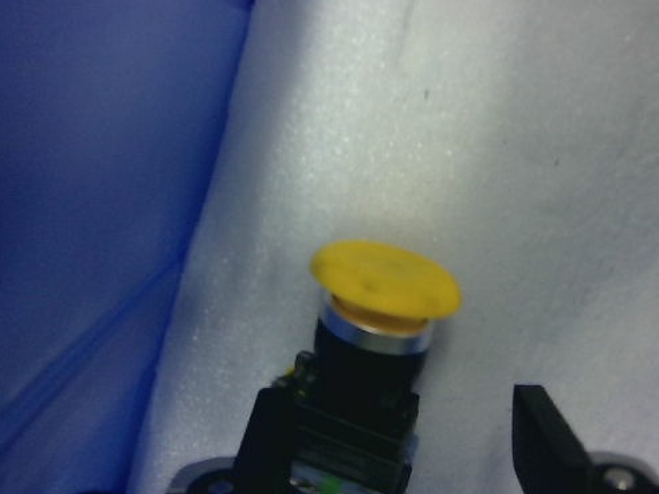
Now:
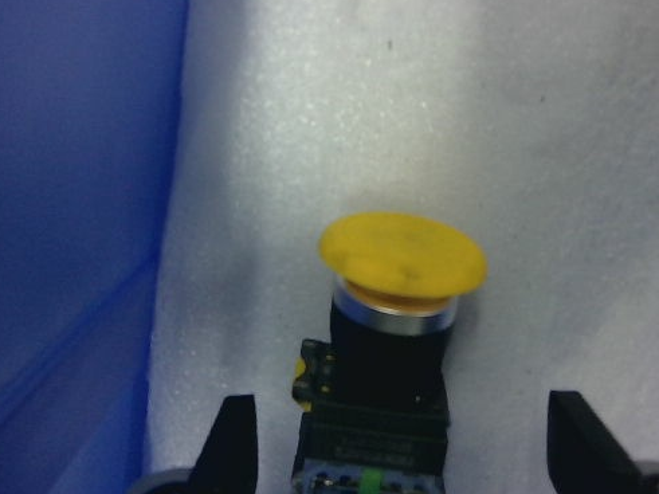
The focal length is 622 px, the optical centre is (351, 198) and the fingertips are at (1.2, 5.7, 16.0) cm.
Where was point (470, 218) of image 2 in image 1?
[476, 261]
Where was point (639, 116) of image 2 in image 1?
[641, 189]
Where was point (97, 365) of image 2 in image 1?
[123, 353]
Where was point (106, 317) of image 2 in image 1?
[138, 310]
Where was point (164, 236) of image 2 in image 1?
[193, 240]
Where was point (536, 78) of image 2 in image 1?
[553, 143]
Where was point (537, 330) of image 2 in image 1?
[522, 372]
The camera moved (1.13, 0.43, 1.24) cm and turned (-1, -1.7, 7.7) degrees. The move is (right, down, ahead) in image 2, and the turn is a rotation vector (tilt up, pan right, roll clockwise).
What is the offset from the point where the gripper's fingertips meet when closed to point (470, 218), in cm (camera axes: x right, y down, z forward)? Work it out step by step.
In image 1: (476, 261)
Lens distortion: small
With the camera's turn undone = (476, 261) rotated by (1, 1.7, -7.7) degrees = (502, 232)
Disparity in x = 502 − 470 = 32 px
Pixels from centre = 502 − 351 = 151 px
Depth = (focal length × move right − pixels from centre × move ahead) ÷ disparity = (622 × 1.13 − 151 × 1.24) ÷ 32 = (702.86 − 187.24) ÷ 32 = 515.62 ÷ 32 = 16.1 cm
Right of the camera = (x − centre x) × depth ÷ focal length = (470 − 351) × 16.1 ÷ 622 = 3.1 cm
Down from the camera = (y − centre y) × depth ÷ focal length = (218 − 198) × 16.1 ÷ 622 = 0.5 cm
From the fingertips = (right, down, depth) − fingertips = (3.1, 0.5, 16.1) − (1.2, 5.7, 16.0) = (1.9, -5.2, 0.1) cm
Is that point where the fingertips would close? no
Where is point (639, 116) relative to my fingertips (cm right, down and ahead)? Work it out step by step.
In image 1: (641, 189)
Lens distortion: small
With the camera's turn undone = (641, 189) rotated by (1, 1.7, -7.7) degrees = (659, 137)
Disparity in y = 137 − 116 = 21 px
Pixels from centre = 137 − 198 = -61 px
Depth = (focal length × move down − pixels from centre × move ahead) ÷ disparity = (622 × 0.43 − (-61) × 1.24) ÷ 21 = (267.46 − (-75.64)) ÷ 21 = 343.1 ÷ 21 = 16.3 cm
Right of the camera = (x − centre x) × depth ÷ focal length = (639 − 351) × 16.3 ÷ 622 = 7.5 cm
Down from the camera = (y − centre y) × depth ÷ focal length = (116 − 198) × 16.3 ÷ 622 = -2.1 cm
From the fingertips = (right, down, depth) − fingertips = (7.5, -2.1, 16.3) − (1.2, 5.7, 16.0) = (6.3, -7.8, 0.3) cm
Is that point where the fingertips would close? no
